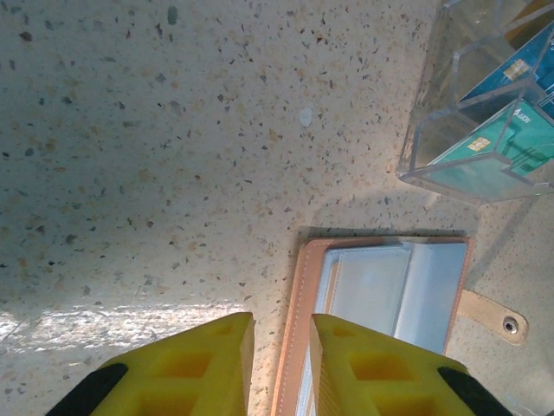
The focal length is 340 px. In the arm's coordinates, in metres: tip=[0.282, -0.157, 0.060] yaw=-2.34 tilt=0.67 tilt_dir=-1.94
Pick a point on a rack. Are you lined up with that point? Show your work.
Rack: at (426, 131)
Going straight down, the gripper lands at: (206, 270)
Gap right in the image ≈ 0.122 m
Gap up in the image ≈ 0.054 m
Image right, in the arm's axes = (cos(yaw), sin(yaw)) = (cos(-2.34), sin(-2.34)) = (-0.696, -0.718)
Image up, in the arm's axes = (-sin(yaw), cos(yaw)) = (0.718, -0.696)
Move = gap right * image right + gap up * image up = 0.122 * (-0.696, -0.718) + 0.054 * (0.718, -0.696) = (-0.046, -0.125) m
Target = tip + move = (0.282, -0.157) + (-0.046, -0.125) = (0.236, -0.282) m
Length of the move = sqrt((-0.046)^2 + (-0.125)^2) = 0.133 m
Lined up (within 0.02 m)? 0.133 >= 0.02, so no
